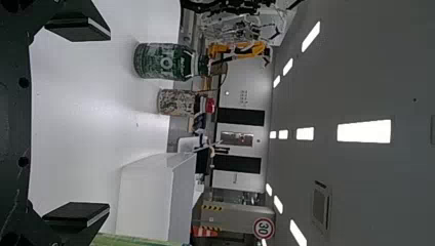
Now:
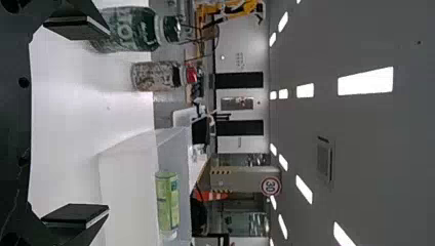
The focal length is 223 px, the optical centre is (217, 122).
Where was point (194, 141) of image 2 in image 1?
[196, 170]
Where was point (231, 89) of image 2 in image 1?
[232, 124]
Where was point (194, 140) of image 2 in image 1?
[196, 169]
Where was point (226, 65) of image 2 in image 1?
[229, 100]
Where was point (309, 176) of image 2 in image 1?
[304, 222]
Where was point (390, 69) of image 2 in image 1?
[388, 121]
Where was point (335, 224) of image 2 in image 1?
out of view
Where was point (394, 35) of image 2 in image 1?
[392, 90]
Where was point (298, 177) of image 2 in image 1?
[292, 222]
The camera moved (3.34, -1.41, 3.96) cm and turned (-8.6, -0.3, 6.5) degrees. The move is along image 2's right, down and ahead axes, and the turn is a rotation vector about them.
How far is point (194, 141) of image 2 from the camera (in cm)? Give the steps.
Match in image 1: (196, 170)
Lens distortion: small
Without the rotation = (196, 170) rotated by (8.6, 0.3, -6.5) degrees = (201, 138)
Shift in x = 201 − 194 = 7 px, too small to triangulate
Depth by eye ≈ 165.2 cm
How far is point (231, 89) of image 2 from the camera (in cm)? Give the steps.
Match in image 1: (232, 124)
Lens distortion: small
Without the rotation = (232, 124) rotated by (8.6, 0.3, -6.5) degrees = (232, 89)
Shift in x = 232 − 231 = 1 px, too small to triangulate
Depth by eye ≈ 948.4 cm
